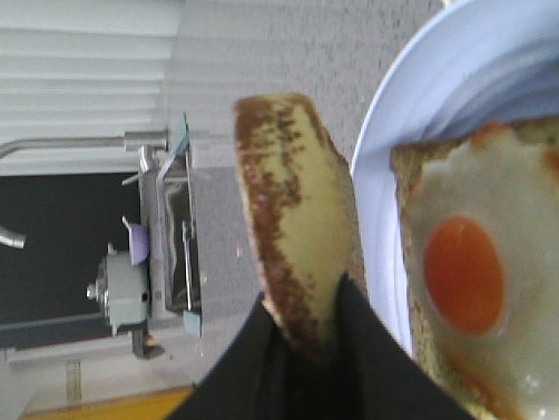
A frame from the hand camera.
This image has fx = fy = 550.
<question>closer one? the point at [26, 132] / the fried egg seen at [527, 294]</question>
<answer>the fried egg seen at [527, 294]</answer>
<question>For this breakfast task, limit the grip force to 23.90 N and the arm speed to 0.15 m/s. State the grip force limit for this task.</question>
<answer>23.90 N</answer>
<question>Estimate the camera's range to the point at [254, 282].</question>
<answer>57 cm</answer>
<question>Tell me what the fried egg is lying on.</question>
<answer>The fried egg is lying on a slice of bread.</answer>
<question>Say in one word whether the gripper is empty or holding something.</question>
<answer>Holding</answer>
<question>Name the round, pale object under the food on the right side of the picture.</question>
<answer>It is a plate.</answer>
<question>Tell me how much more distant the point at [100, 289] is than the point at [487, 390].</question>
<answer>166 cm</answer>
